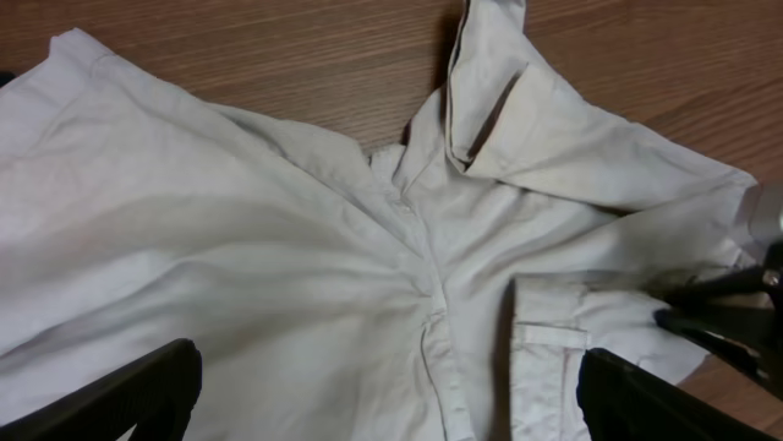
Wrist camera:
Measured left/right from the fingertips, the pale cloth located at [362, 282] sits 22 mm left.
The forward distance from the fingertips along the gripper's axis to the pale cloth is 170 mm.
